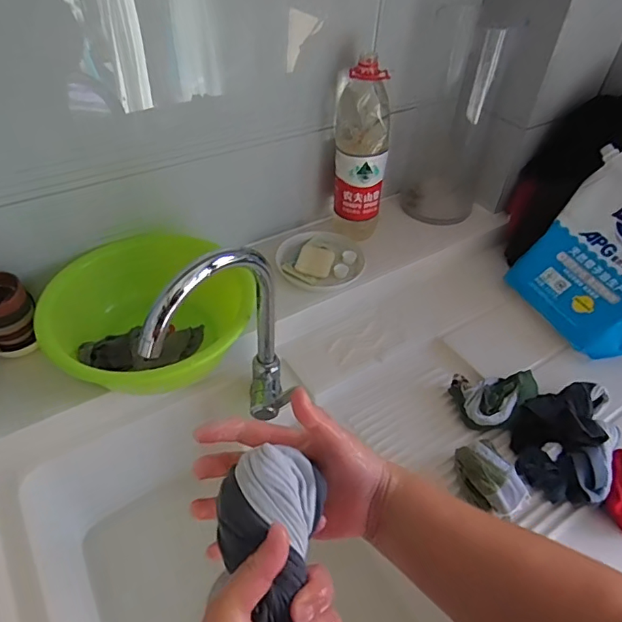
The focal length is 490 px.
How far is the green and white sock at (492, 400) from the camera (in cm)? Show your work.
Edges: (448, 394), (538, 388)
True span ≈ 13.0 cm
Span in the image = √((538 - 448)² + (394 - 388)²) = 90 px
Distance from the camera = focal length · true span / span in the image = 490 · 13.0 / 90 = 70.8 cm
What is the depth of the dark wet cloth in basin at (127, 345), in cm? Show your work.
Edges: (77, 353), (202, 343)
True span ≈ 17.6 cm
Span in the image = √((202 - 77)² + (353 - 343)²) = 125 px
Distance from the camera = focal length · true span / span in the image = 490 · 17.6 / 125 = 69.0 cm
